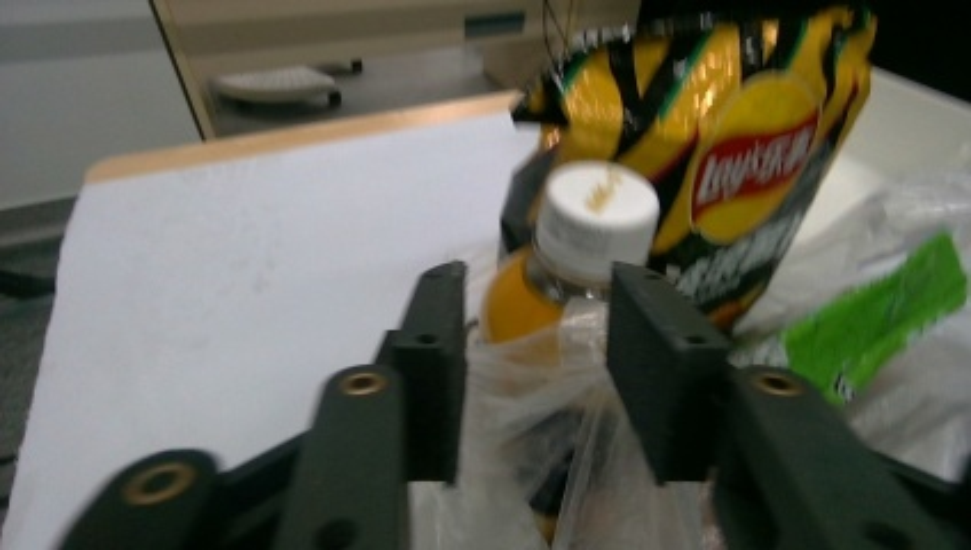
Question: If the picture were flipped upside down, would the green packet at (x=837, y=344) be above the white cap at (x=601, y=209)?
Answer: Yes

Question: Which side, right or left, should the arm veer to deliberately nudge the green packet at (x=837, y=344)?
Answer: Right

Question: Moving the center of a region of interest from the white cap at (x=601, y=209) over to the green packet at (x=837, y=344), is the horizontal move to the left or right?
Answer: Right

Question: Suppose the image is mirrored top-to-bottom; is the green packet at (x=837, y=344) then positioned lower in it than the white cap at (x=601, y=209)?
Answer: No

